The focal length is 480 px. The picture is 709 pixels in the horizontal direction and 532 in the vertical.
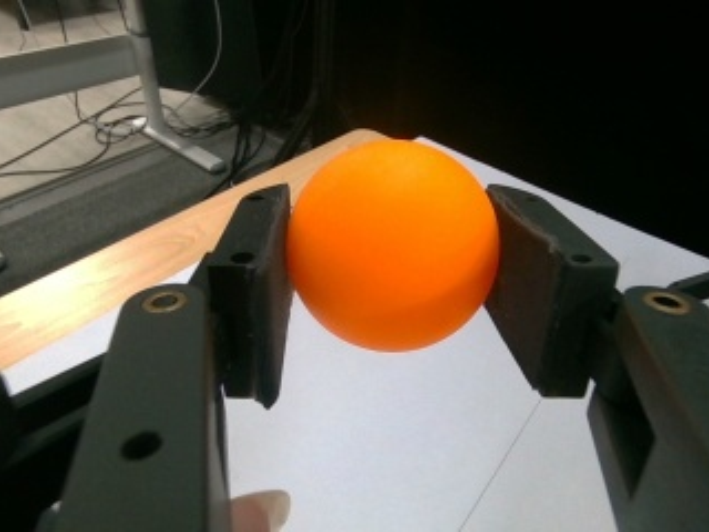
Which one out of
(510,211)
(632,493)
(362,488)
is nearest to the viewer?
(632,493)

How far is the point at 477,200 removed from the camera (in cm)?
9.8

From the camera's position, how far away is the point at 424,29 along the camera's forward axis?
138.2cm

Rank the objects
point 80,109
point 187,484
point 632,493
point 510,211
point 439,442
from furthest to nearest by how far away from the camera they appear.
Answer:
point 80,109
point 439,442
point 510,211
point 632,493
point 187,484

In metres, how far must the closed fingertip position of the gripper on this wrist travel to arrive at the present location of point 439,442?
0.255

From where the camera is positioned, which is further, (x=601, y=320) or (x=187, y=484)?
(x=601, y=320)

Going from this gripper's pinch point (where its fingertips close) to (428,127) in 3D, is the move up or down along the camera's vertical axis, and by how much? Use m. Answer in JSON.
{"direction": "up", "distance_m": 0.434}

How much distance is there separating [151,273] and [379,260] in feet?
1.359

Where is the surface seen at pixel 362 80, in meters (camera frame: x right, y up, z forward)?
(0.026, 0.623, 1.614)

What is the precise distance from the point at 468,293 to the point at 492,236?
0.013 meters

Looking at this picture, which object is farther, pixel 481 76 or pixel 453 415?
pixel 481 76

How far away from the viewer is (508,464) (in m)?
0.316

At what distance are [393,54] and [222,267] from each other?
1.570m

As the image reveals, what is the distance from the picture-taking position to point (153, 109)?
1.946 meters

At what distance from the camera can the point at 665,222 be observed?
110.8 cm

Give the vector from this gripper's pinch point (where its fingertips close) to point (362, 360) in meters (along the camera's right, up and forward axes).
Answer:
(0.001, -0.077, 0.263)

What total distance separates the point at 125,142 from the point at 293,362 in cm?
195.5

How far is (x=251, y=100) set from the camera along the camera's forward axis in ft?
6.391

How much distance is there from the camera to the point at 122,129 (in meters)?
2.059

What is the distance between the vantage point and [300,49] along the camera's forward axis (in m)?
1.695

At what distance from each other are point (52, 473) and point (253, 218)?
0.054 m

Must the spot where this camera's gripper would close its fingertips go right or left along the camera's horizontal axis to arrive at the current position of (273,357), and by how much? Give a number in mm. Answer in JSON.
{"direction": "left", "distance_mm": 20}

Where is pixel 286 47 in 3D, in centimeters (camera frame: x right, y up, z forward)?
(-24.3, 78.5, 172.4)

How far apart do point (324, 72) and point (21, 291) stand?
133.9 cm

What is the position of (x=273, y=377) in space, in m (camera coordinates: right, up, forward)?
(-0.015, -0.020, 0.088)

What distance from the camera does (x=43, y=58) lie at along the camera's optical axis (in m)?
1.540

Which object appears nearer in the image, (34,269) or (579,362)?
(579,362)
